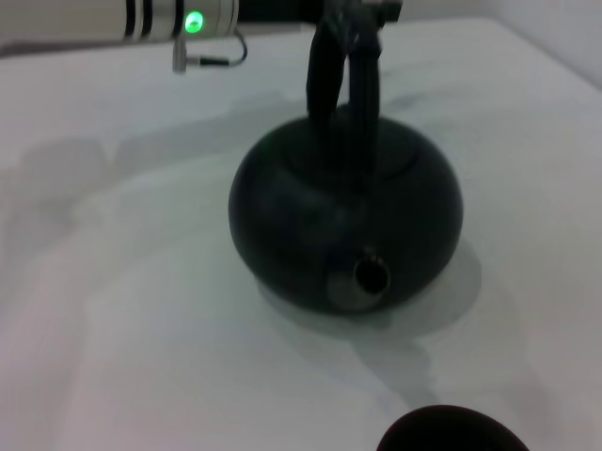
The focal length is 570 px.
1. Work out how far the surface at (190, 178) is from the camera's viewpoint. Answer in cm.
44cm.
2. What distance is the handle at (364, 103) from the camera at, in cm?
25cm.
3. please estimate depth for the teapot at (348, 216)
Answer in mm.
271mm.
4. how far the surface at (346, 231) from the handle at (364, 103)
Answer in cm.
6cm.
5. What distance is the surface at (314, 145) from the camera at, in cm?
29cm.
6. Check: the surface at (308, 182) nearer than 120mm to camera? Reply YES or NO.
NO.
